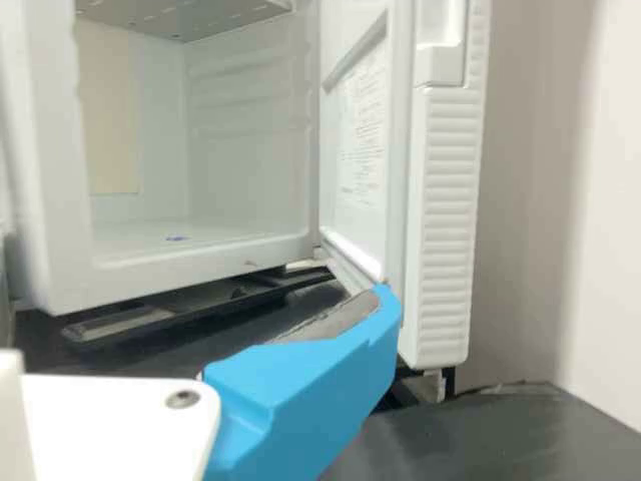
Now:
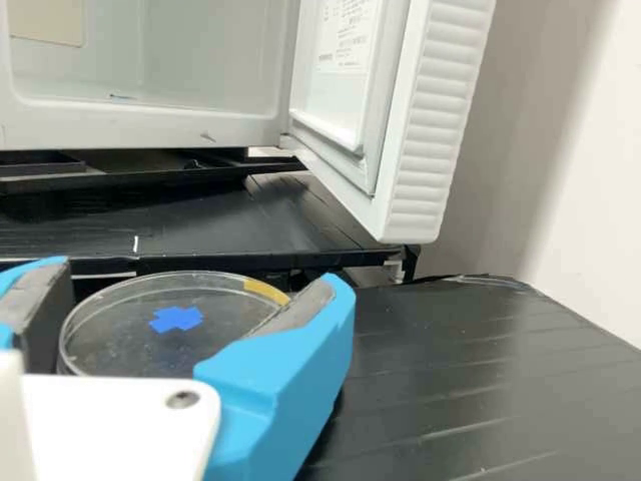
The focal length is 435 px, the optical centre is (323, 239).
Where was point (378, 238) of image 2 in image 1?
[412, 365]
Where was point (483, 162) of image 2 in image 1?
[502, 268]
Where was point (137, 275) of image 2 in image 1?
hidden
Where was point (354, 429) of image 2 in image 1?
out of view
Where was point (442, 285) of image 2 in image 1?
[481, 399]
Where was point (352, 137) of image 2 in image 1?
[377, 270]
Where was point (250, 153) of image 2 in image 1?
[288, 268]
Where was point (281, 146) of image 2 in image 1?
[315, 258]
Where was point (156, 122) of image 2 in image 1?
[207, 260]
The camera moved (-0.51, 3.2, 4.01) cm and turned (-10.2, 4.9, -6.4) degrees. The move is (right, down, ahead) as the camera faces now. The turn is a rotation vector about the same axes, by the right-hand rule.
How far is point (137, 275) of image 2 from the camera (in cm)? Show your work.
In image 1: hidden, so can't triangulate
Depth ≈ 27.1 cm
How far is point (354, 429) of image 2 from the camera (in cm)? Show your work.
In image 1: out of view, so can't triangulate
Depth ≈ 14.9 cm
